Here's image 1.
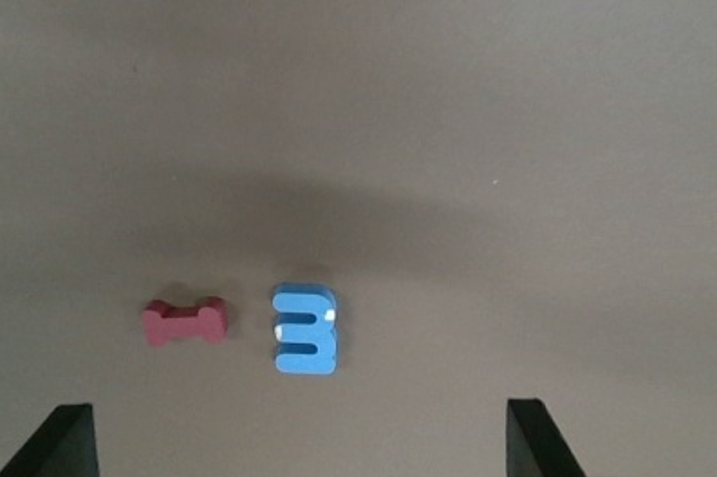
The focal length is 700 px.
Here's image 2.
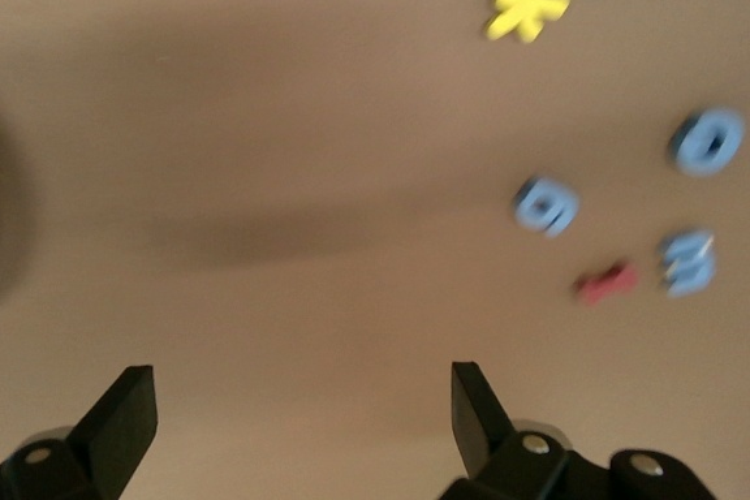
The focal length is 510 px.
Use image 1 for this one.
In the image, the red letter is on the left.
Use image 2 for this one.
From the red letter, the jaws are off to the left as seen in the photo.
